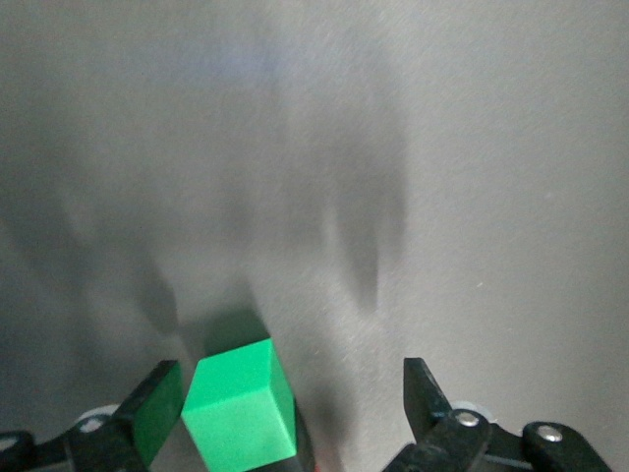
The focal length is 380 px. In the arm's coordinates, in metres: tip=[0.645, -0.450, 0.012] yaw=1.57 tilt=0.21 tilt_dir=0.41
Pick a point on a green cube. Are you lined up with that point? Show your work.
Green cube: at (239, 408)
Where the gripper would land: (293, 384)
Offset right in the picture ~ -0.020 m
Offset up in the picture ~ 0.008 m, ignoring height (the point only appears below the landing spot because of the viewpoint)
Picture right, in the arm's axes = (cos(yaw), sin(yaw)) = (cos(1.57), sin(1.57)) = (0.001, 1.000)
Picture up, in the arm's axes = (-sin(yaw), cos(yaw)) = (-1.000, 0.001)
Move = offset right * picture right + offset up * picture up = -0.020 * (0.001, 1.000) + 0.008 * (-1.000, 0.001) = (-0.008, -0.020) m
Goal = tip + move = (0.645, -0.450) + (-0.008, -0.020) = (0.637, -0.470) m
Distance to move = sqrt((-0.008)**2 + (-0.020)**2) = 0.022 m
Lined up (within 0.02 m)? 0.022 >= 0.02, so no
